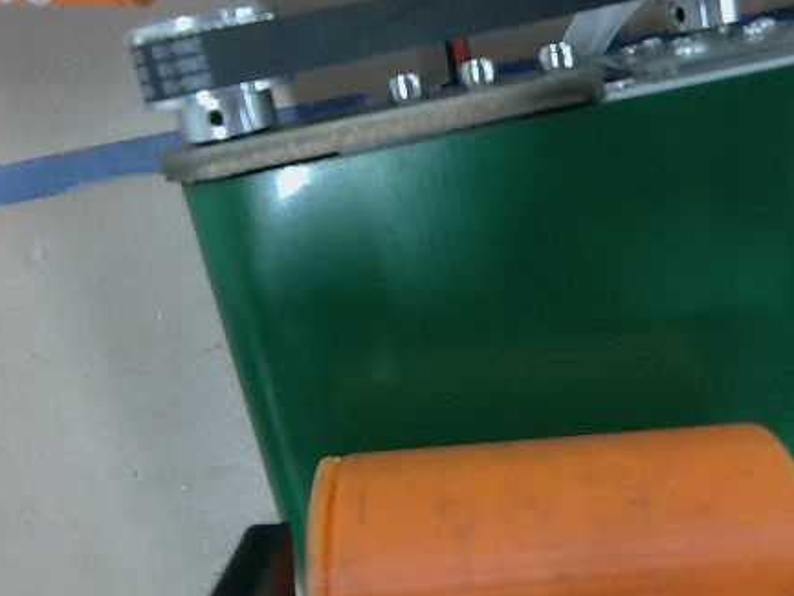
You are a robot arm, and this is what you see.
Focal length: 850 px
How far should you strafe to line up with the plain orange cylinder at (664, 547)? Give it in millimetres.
right 17 millimeters
